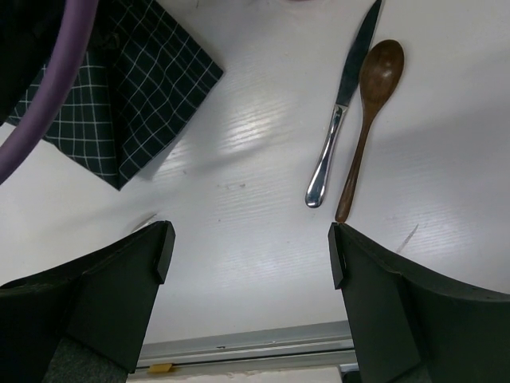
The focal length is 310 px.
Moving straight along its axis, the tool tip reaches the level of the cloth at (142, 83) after 19.5 centimetres.
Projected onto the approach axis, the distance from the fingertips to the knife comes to 11.0 centimetres.
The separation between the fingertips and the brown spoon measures 18.6 centimetres.
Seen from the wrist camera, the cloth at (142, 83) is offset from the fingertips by 11.4 centimetres to the left.
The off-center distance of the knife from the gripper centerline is 5.6 centimetres to the right.
